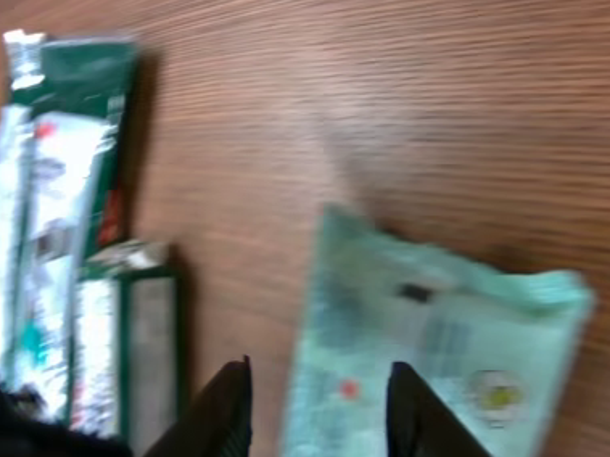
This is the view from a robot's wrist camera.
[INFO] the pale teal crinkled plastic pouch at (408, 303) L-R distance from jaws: Right by 2 cm
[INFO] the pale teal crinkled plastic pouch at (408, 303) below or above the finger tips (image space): Above
